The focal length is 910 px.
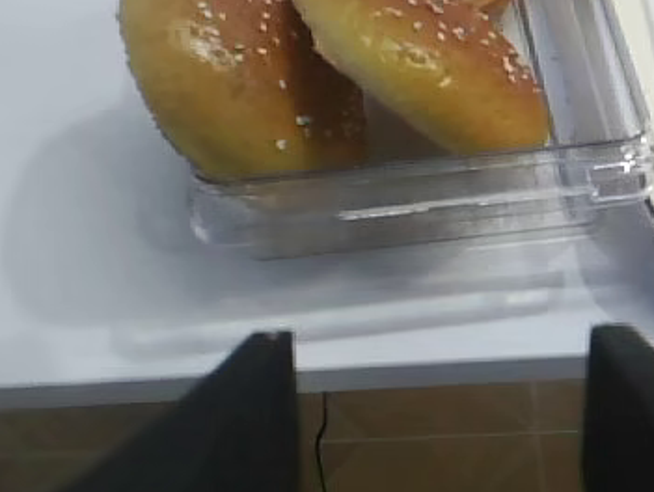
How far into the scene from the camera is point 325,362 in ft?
0.92

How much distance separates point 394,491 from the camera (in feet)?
3.54

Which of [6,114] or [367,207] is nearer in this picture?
[367,207]

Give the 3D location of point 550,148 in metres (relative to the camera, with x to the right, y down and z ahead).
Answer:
(0.062, -0.027, 0.248)

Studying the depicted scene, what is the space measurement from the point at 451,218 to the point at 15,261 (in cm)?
14.7

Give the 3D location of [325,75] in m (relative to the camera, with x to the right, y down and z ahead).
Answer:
(-0.001, -0.051, 0.272)

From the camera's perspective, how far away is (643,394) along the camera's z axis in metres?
0.09

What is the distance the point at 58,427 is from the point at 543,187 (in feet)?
3.41

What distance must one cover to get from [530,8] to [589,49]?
0.05 metres

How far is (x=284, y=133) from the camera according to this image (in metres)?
0.26

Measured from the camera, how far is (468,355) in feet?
0.90

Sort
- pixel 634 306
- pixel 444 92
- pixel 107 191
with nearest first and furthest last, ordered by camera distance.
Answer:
pixel 444 92
pixel 634 306
pixel 107 191

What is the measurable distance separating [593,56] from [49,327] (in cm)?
19.7

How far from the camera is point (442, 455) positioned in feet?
3.58

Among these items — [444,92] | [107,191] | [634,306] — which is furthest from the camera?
[107,191]

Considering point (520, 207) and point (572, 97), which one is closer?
point (520, 207)

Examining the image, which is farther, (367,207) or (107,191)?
(107,191)

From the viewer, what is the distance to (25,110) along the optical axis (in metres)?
0.35

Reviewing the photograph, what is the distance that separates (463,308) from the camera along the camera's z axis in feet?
0.93

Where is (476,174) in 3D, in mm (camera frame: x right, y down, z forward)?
(41, -20, 251)

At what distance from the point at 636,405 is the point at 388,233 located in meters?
0.19

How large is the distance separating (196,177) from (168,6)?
0.05 meters

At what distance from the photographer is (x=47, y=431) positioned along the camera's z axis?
1184 millimetres
